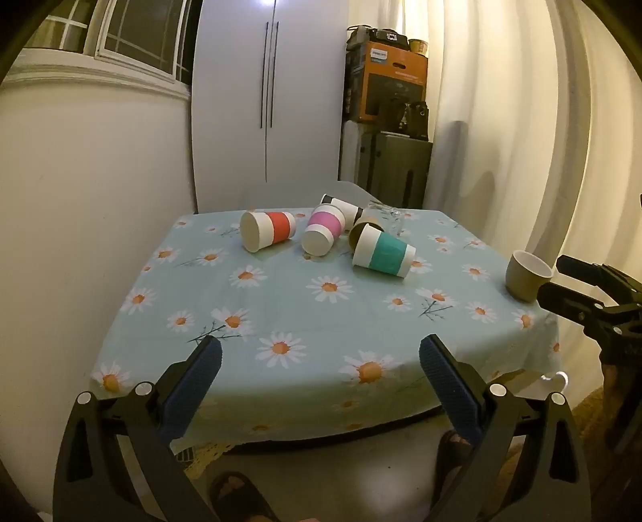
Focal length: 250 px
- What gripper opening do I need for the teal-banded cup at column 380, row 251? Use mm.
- 60 millimetres
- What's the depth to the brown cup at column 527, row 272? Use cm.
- 32.8 centimetres
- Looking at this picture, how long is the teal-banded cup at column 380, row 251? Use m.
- 0.092 metres
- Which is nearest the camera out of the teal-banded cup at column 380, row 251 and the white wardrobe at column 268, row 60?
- The teal-banded cup
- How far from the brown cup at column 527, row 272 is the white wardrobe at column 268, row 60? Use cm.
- 169.0 centimetres
